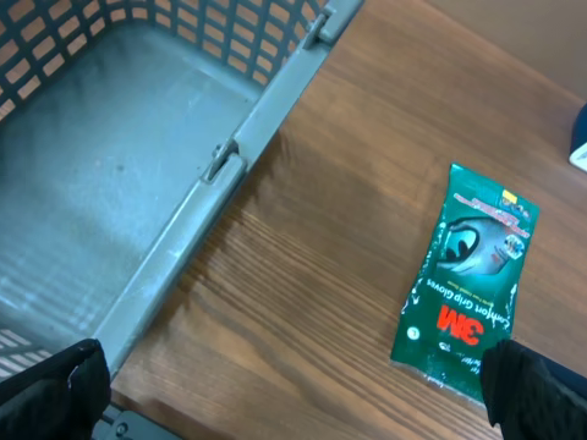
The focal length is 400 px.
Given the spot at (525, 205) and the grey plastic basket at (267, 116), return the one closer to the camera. The grey plastic basket at (267, 116).
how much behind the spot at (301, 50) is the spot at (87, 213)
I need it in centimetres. About 19.6 cm.
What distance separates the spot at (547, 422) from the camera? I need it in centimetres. About 7.5 cm.
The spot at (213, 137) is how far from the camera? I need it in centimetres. About 47.2 cm.
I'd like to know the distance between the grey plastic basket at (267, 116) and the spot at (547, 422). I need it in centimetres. About 16.5 cm.
